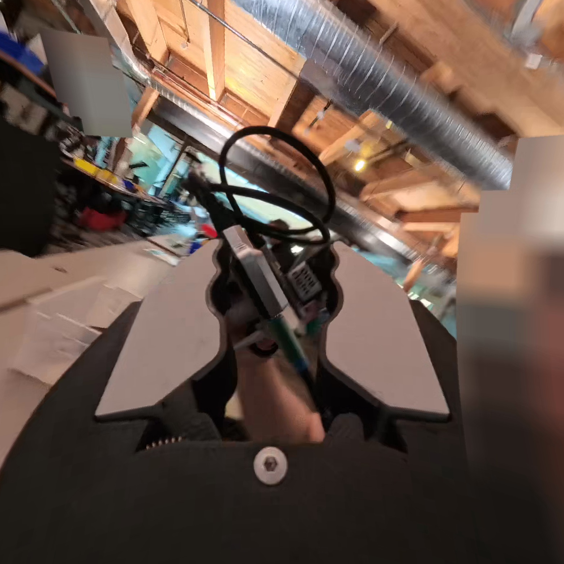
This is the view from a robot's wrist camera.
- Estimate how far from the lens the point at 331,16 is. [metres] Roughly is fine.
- 2.0 m
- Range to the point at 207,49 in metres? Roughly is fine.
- 3.9 m
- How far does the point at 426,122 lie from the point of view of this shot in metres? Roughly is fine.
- 2.4 m
